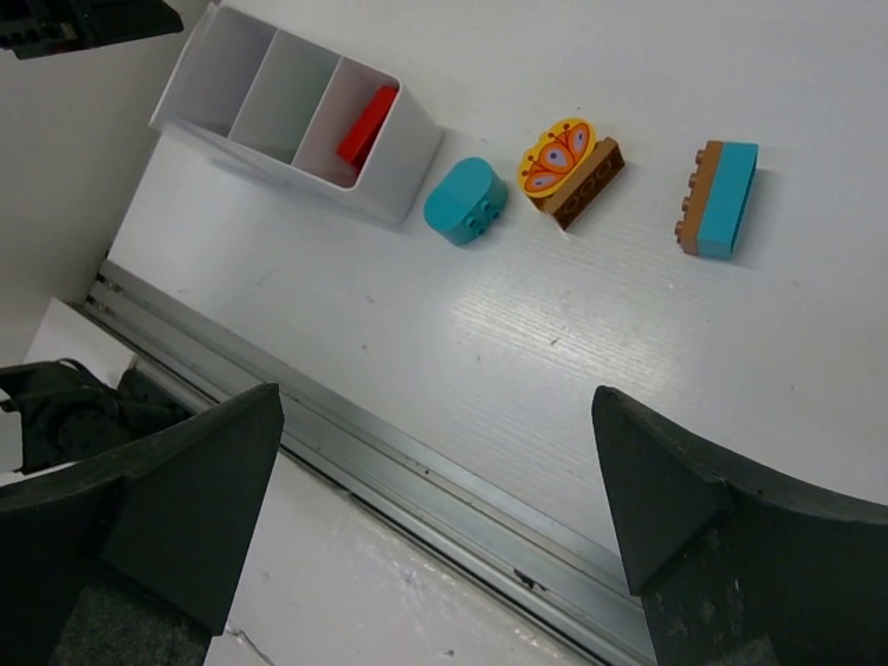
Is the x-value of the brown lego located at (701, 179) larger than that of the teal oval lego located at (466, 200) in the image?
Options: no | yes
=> yes
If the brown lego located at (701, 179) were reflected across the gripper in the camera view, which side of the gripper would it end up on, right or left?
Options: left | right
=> left
